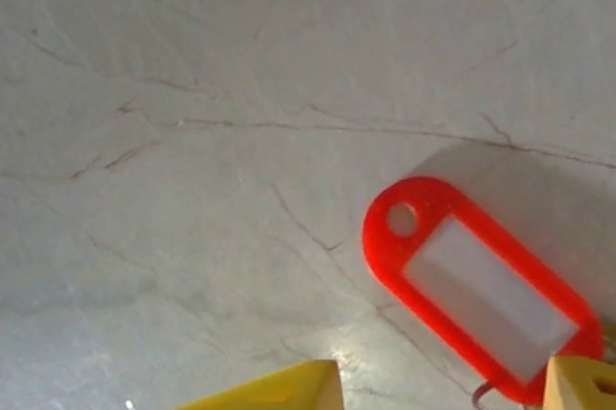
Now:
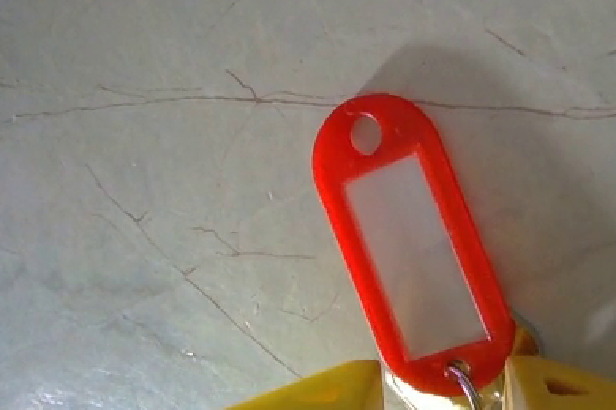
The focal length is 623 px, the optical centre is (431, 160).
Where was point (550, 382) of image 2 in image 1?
on the gripper
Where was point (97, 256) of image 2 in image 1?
[263, 281]
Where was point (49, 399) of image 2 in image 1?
out of view
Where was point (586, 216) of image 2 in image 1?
out of view
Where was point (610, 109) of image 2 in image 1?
out of view
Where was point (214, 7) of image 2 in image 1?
[479, 49]
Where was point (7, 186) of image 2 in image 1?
[151, 195]
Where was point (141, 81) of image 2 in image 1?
[368, 108]
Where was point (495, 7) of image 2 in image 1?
out of view
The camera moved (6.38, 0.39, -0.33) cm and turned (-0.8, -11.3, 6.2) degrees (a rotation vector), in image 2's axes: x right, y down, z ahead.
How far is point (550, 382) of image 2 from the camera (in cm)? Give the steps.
Match in image 1: it moves with the camera, so can't triangulate
Estimated depth ≈ 8.2 cm
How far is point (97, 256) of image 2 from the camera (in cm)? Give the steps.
Match in image 1: (263, 281)
Lens distortion: small
Without the rotation = (263, 281) rotated by (0.8, 11.3, -6.2) degrees = (403, 279)
Disparity in x = 403 - 97 = 306 px
Pixels from centre = 403 - 431 = -28 px
Depth = (focal length · move right - pixels from centre · move ahead) / disparity = (623 · 6.38 - (-28) · (-0.33)) / 306 = (3974.74 - 9.24) / 306 = 3965.5 / 306 = 13.0 cm
